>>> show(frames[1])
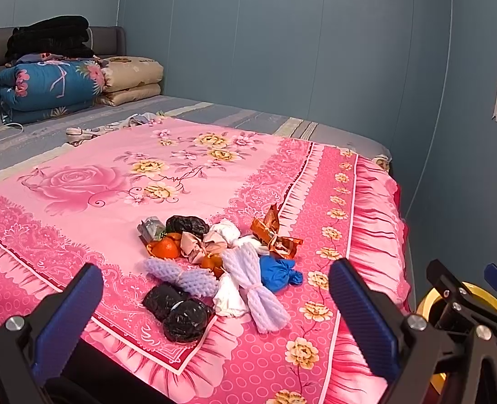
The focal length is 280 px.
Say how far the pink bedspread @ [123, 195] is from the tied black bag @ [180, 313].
approximately 43.6 cm

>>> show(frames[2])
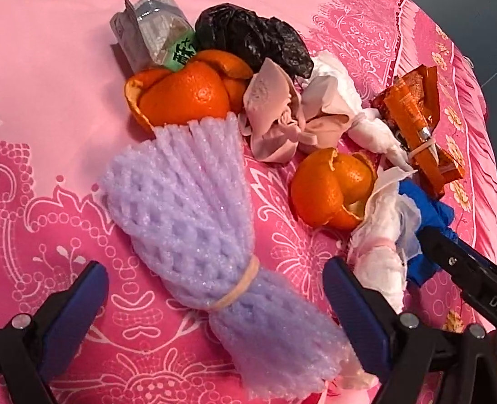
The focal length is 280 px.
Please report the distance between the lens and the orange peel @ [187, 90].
approximately 12.6 cm

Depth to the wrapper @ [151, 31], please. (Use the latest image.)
approximately 12.2 cm

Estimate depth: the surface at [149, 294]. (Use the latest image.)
approximately 11.3 cm

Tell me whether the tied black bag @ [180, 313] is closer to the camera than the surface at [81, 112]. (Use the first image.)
yes

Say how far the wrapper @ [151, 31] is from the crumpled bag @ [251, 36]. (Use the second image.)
approximately 5.8 cm

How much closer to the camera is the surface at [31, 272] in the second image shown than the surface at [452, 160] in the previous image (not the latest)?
103.4 cm

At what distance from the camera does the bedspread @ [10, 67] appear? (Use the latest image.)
approximately 11.8 cm

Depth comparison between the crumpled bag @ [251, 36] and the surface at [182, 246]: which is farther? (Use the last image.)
the crumpled bag @ [251, 36]

